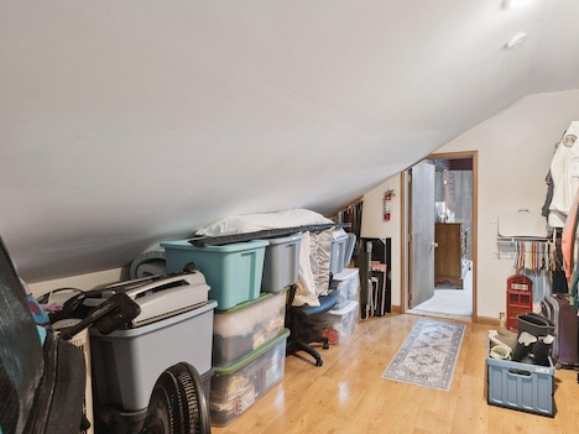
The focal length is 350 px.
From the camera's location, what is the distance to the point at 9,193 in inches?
46.9

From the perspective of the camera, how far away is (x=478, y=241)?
11.8 feet

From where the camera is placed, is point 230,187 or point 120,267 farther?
point 120,267

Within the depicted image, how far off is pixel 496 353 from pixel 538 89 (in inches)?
100

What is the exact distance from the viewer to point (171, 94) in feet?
3.61

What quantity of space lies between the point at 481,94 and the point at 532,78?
732mm

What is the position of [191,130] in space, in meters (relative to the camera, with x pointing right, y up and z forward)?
(-0.35, 0.31, 1.30)

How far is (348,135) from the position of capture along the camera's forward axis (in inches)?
81.4

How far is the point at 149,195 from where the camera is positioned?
5.29 ft

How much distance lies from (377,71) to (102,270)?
2021mm

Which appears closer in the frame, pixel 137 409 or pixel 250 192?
pixel 137 409

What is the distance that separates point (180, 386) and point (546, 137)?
154 inches

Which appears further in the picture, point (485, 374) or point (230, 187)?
point (485, 374)

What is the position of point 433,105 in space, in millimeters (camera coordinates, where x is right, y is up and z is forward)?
(975, 748, 2280)

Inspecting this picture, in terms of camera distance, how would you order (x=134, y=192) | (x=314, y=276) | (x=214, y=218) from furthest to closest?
(x=314, y=276) → (x=214, y=218) → (x=134, y=192)

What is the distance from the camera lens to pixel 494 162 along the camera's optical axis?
3503 millimetres

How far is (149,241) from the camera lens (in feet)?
7.26

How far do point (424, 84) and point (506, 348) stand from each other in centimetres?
180

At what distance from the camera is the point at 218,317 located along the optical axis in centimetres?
203

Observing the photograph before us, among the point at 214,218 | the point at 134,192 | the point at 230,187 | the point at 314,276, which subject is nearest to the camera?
the point at 134,192

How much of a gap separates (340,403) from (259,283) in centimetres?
93

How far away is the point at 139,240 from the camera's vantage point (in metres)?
2.11

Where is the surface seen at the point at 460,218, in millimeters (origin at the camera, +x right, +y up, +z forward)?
(3250, -24, 6332)
